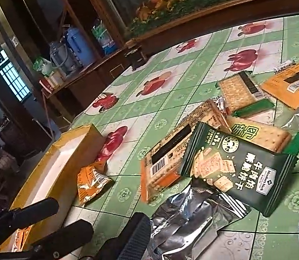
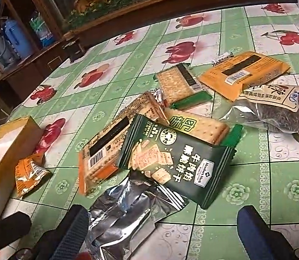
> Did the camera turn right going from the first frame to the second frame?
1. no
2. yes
2. yes
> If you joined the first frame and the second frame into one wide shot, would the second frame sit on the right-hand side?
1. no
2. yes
2. yes
